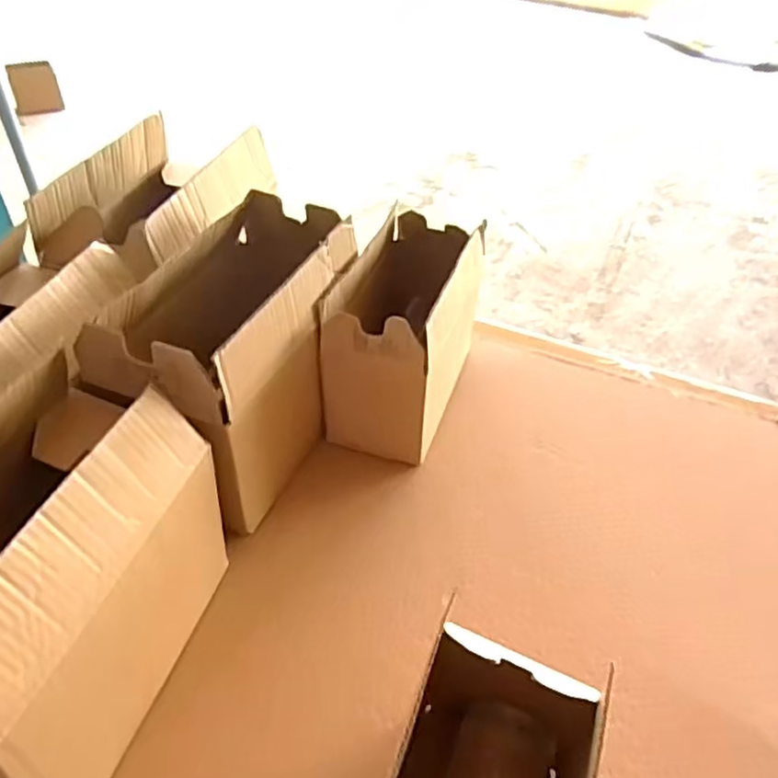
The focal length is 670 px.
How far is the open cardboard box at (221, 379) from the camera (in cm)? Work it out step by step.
Opposite edges: (125, 397), (321, 206)
Physical size ≈ 25.4 cm
Size in the image = √((321 - 125)² + (397 - 206)²) = 274 px
Distance = focal length × physical size / size in the image = 670 × 25.4 / 274 = 62.1 cm
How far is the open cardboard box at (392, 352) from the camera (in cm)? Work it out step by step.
Opposite edges: (416, 212), (374, 456)
Physical size ≈ 25.4 cm
Size in the image = √((416 - 374)² + (456 - 212)²) = 248 px
Distance = focal length × physical size / size in the image = 670 × 25.4 / 248 = 68.6 cm
